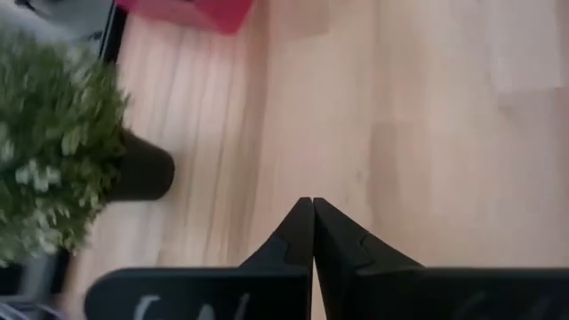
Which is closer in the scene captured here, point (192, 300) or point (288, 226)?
point (192, 300)

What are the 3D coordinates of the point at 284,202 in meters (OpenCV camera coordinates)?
(-0.003, 0.037, 0.274)

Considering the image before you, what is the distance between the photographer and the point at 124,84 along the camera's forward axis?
16.59 inches

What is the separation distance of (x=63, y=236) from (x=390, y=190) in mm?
248

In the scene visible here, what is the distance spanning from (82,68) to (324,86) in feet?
0.675

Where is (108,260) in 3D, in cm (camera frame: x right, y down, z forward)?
(-21.9, 12.0, 35.1)

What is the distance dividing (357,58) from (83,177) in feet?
0.824

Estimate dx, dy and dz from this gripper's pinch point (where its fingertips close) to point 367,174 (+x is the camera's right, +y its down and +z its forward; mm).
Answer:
(59, -9, 138)

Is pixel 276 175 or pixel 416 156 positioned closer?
pixel 416 156

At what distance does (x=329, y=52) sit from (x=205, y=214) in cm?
21.3

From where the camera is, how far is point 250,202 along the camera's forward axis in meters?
0.289

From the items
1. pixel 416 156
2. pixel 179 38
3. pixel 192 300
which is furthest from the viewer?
pixel 179 38

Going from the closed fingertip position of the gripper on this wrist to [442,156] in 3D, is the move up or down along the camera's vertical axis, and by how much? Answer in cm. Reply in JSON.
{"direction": "up", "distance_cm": 2.4}

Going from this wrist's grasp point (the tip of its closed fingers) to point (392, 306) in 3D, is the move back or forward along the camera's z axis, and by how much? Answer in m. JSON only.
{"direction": "back", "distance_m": 0.067}

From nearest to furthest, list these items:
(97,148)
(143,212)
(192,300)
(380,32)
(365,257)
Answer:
(192,300)
(365,257)
(97,148)
(380,32)
(143,212)

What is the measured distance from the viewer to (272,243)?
2.77 inches

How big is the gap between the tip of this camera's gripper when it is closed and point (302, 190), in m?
0.160

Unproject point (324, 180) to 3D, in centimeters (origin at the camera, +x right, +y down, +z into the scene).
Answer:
(3.5, 1.6, 26.2)

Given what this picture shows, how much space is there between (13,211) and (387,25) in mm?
329

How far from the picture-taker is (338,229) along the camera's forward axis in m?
0.078

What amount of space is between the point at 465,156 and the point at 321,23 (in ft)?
0.636

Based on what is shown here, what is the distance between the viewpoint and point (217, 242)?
0.964 feet

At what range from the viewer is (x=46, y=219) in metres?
0.193

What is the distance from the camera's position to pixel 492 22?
23.4 cm

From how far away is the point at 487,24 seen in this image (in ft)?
0.773

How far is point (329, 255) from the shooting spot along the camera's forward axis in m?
0.078

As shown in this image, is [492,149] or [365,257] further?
[492,149]
